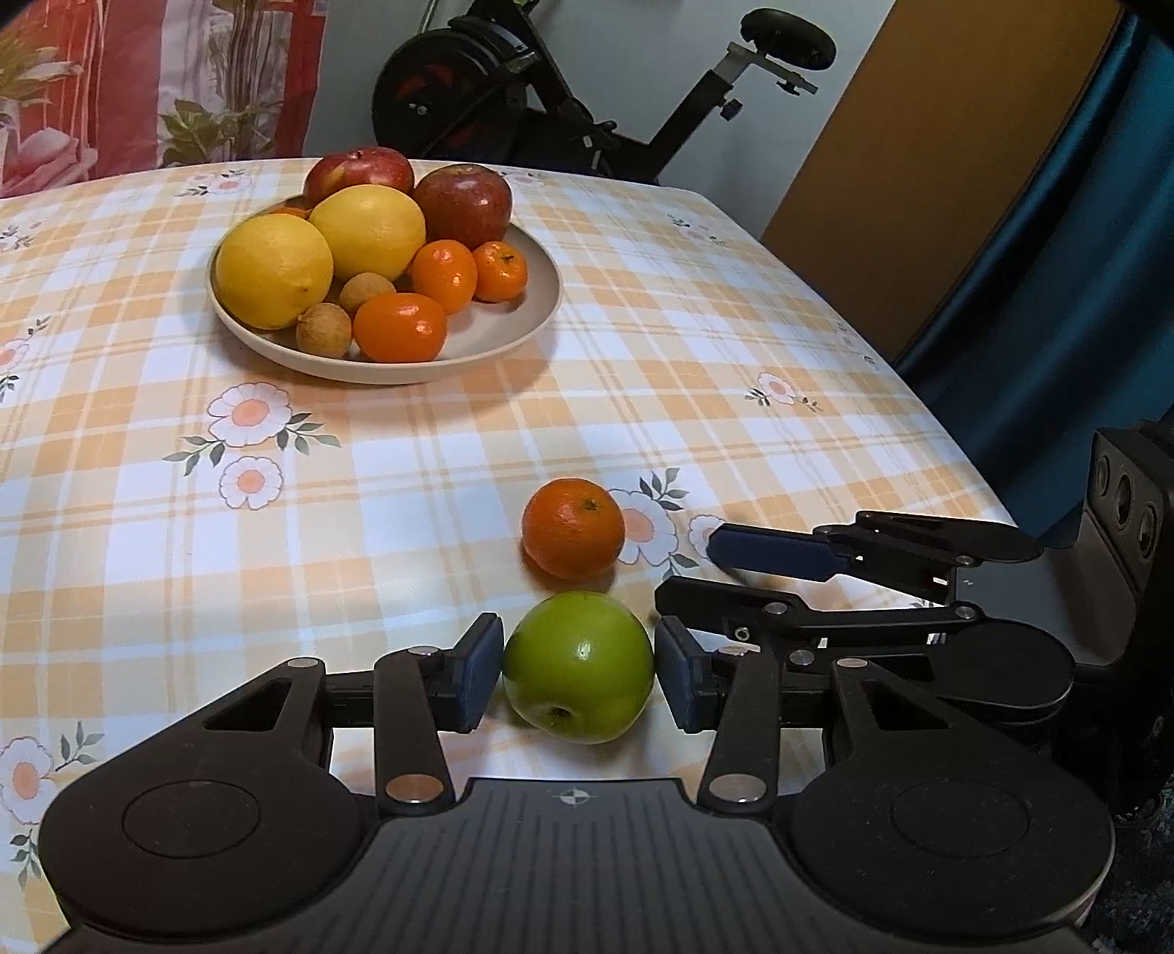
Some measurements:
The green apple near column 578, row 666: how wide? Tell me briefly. I'd put it at 4.1 cm.
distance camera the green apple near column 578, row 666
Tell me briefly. Its depth is about 13.5 cm.
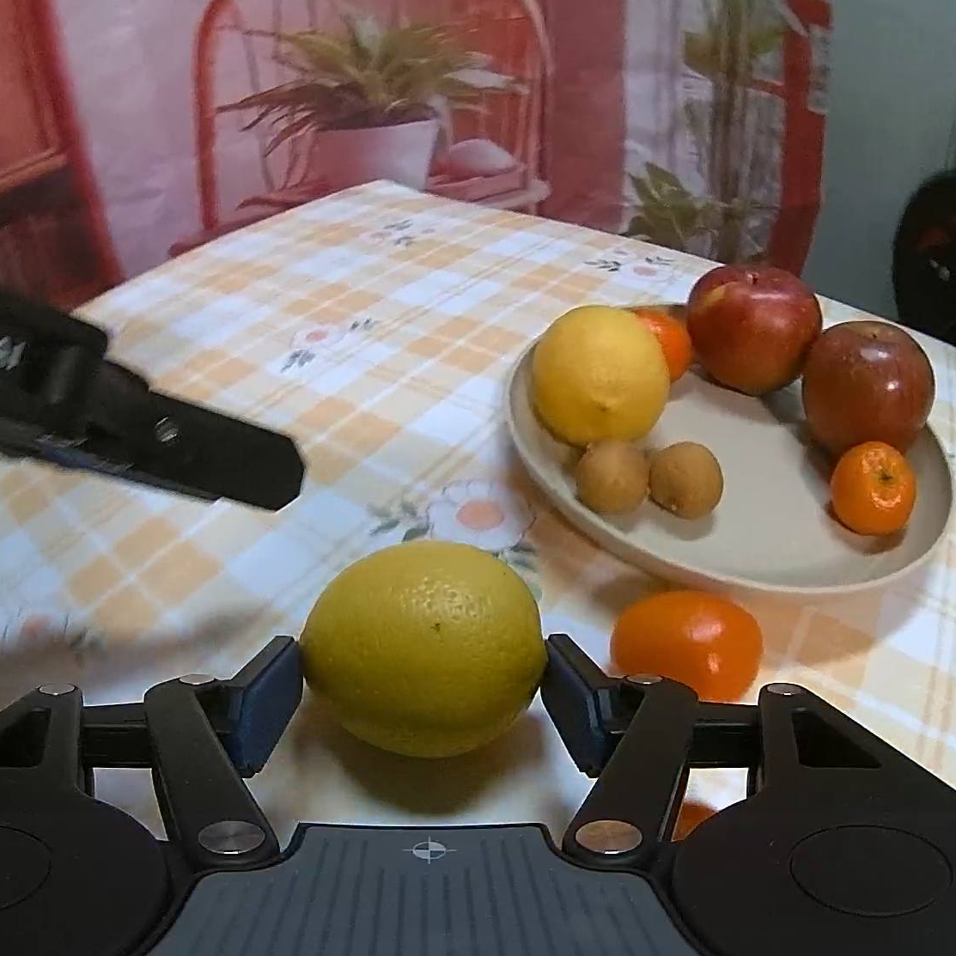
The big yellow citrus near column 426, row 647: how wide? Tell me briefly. I'd put it at 5.1 cm.
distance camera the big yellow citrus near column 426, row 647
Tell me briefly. Its depth is about 12.0 cm.
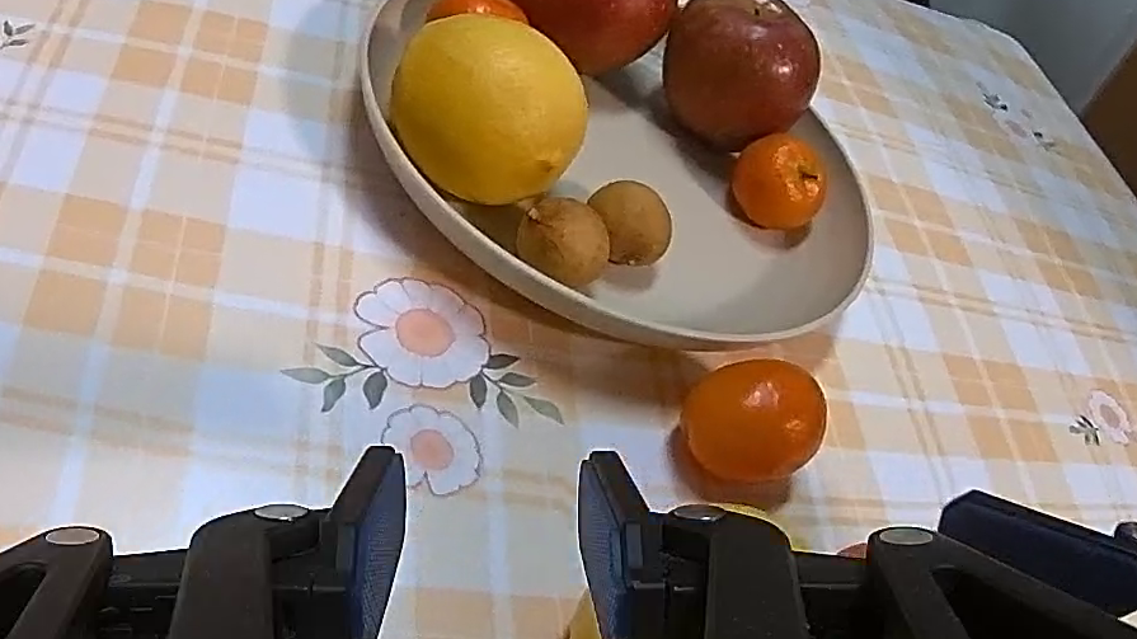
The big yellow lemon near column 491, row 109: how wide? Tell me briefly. I'd put it at 6.2 cm.
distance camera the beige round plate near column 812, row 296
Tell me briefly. Its depth is about 31.3 cm.
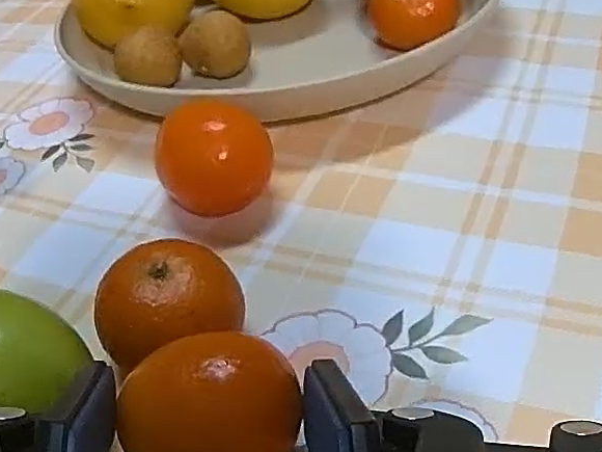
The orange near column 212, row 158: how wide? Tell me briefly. I'd put it at 3.7 cm.
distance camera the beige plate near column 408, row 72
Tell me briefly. Its depth is about 25.9 cm.
